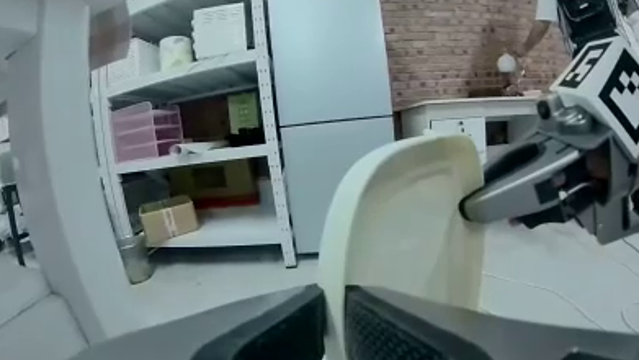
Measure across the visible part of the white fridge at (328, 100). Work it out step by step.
Actual size ≈ 51.8 cm
Edge pixels: (276, 106), (389, 95)
Size in the image = √((389 − 276)² + (106 − 95)²) = 114 px
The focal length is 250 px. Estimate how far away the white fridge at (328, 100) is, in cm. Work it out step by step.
Distance = focal length × actual size ÷ size in the image = 250 × 51.8 ÷ 114 = 113.6 cm
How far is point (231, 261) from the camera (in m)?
1.277
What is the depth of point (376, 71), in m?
1.080
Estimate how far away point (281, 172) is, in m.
1.116
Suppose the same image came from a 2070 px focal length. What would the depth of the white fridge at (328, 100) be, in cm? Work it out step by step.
Distance = focal length × actual size ÷ size in the image = 2070 × 51.8 ÷ 114 = 940.6 cm
